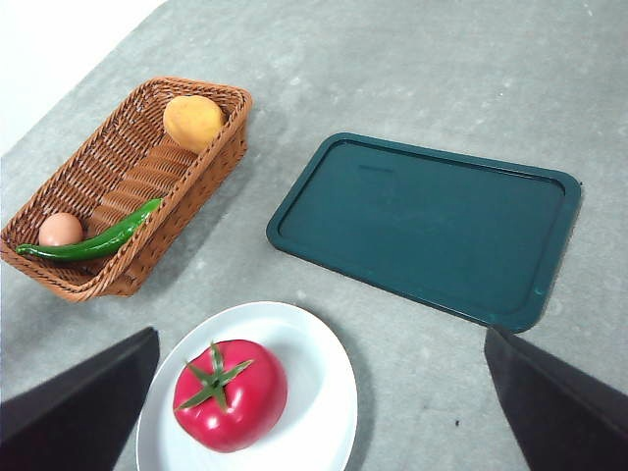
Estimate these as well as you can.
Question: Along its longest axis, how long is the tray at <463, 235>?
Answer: 26.4cm

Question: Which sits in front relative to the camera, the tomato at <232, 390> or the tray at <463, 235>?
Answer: The tomato

